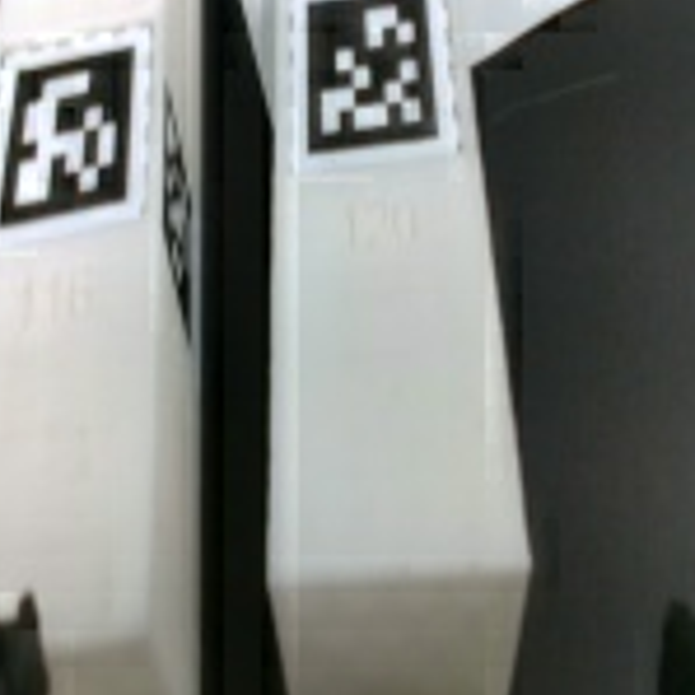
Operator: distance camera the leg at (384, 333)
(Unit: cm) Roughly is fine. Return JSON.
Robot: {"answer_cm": 10}
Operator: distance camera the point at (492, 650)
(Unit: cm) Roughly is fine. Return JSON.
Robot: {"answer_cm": 10}
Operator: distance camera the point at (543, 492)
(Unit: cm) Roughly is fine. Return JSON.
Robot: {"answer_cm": 12}
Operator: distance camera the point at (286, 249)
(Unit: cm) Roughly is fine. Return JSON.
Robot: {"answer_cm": 10}
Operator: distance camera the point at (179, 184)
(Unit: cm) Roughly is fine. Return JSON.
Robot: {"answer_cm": 13}
